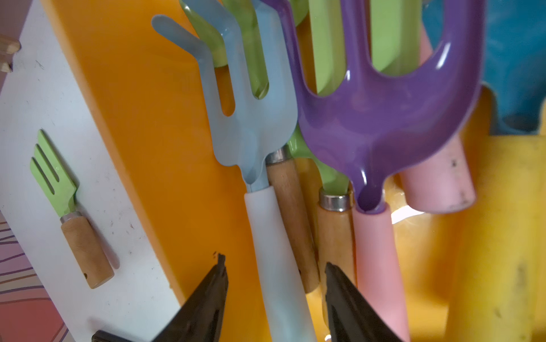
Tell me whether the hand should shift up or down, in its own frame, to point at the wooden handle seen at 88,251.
Go down.
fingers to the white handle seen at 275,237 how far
It's 1.8 cm.
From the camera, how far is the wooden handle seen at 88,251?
Somewhere near 21.6 cm.
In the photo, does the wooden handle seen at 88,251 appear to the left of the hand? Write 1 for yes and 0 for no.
1
